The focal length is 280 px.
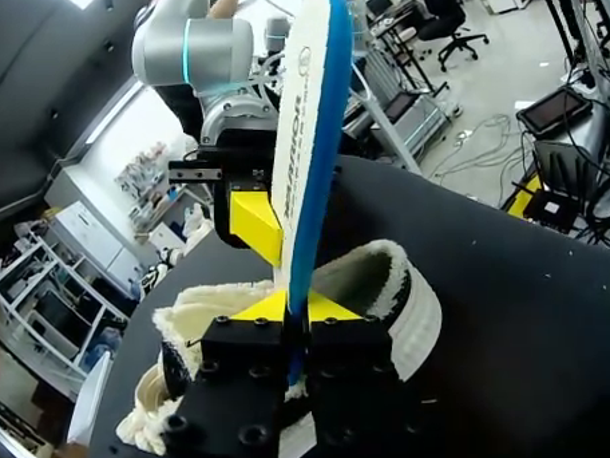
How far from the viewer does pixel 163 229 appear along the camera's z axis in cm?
371.2

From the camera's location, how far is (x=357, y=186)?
0.330 m

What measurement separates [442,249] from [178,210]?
4.745 m

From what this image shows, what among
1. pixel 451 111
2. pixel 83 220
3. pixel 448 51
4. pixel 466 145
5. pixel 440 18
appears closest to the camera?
pixel 466 145

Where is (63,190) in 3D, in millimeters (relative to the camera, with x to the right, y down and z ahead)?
(-4119, -478, 3497)

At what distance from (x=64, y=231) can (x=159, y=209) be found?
171.2cm

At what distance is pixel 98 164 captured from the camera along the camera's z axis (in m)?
3.974

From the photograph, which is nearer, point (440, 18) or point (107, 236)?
point (440, 18)

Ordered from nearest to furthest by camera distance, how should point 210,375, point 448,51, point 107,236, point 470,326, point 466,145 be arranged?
point 210,375 < point 470,326 < point 466,145 < point 448,51 < point 107,236

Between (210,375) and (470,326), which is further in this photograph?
(470,326)

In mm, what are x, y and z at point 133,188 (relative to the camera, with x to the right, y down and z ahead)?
(-3040, -635, 4309)

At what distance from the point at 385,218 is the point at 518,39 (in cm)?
294.1

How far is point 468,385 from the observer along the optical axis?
0.109m

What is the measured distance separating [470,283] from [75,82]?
5.295 meters

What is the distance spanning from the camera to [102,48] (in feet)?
9.409

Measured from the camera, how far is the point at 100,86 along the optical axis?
3288 millimetres

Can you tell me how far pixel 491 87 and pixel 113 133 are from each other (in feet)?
17.568

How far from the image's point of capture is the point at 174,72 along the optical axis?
0.913ft

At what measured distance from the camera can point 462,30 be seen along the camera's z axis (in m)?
2.380

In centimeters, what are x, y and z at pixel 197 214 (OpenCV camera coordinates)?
(-60.9, -6.9, 152.2)

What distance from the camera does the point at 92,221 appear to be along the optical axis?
3.625 metres

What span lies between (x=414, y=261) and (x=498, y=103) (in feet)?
6.172
